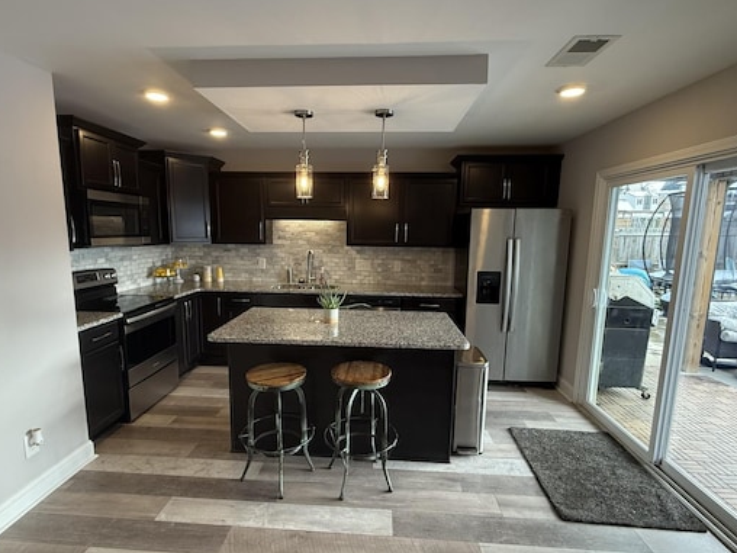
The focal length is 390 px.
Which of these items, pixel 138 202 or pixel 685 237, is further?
pixel 138 202

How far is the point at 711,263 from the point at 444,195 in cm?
247

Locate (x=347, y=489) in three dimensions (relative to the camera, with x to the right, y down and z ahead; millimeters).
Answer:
(-135, 1313, 2324)

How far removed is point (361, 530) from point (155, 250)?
12.9 ft

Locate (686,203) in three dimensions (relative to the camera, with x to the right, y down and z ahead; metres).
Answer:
(1.95, -0.44, 2.49)

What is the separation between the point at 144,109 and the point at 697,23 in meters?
3.34

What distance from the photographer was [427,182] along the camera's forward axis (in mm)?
4391

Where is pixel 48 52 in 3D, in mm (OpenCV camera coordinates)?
(-1660, -1153, 1967)

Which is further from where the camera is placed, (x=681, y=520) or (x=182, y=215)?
(x=182, y=215)

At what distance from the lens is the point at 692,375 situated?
2.56 metres

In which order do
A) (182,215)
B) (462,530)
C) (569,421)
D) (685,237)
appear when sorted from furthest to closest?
1. (182,215)
2. (569,421)
3. (685,237)
4. (462,530)

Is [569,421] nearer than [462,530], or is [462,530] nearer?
[462,530]

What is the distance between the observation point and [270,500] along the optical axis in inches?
86.7

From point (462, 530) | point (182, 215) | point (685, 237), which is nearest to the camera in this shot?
point (462, 530)

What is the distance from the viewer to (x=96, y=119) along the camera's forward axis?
319cm

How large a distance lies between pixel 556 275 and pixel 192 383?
150 inches

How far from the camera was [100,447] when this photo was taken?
268 cm

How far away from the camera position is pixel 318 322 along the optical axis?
9.08 ft

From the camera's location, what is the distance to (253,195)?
448 cm

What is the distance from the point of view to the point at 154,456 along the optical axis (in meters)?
2.59

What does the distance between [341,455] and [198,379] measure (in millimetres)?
2297

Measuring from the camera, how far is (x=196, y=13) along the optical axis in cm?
163

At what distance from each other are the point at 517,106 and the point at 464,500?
2.72 metres
